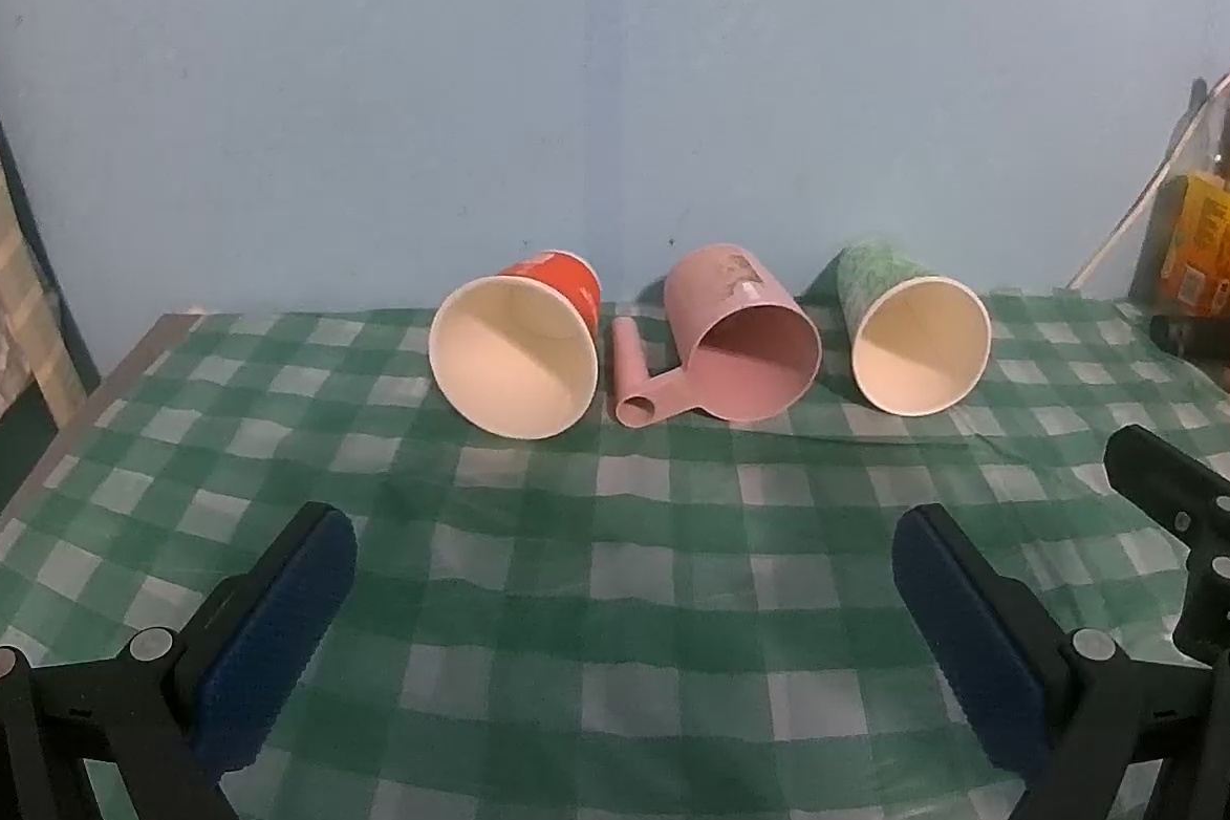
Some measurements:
How far does the green checked table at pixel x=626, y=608 lie from the point of view of this shot? Use a full sentence.

The green checked table appears at a camera distance of 24.2cm.

Does the red paper cup at pixel x=521, y=351 have a width larger than 5cm?

yes

Checking: how far is the green paper cup at pixel x=914, y=336 from my camera right now? Use a full sentence.

The distance from the camera to the green paper cup at pixel x=914, y=336 is 39.0cm.

